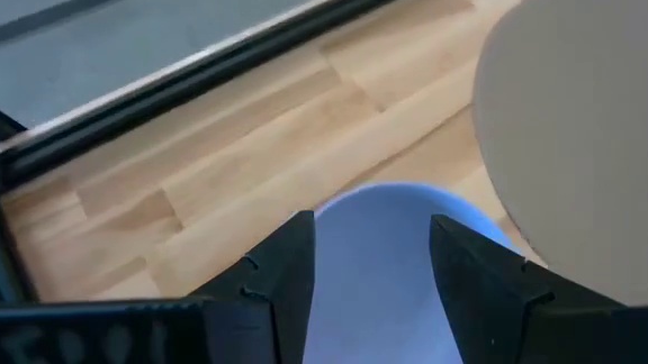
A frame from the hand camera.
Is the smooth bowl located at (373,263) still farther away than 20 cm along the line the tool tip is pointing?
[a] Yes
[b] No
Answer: [b]
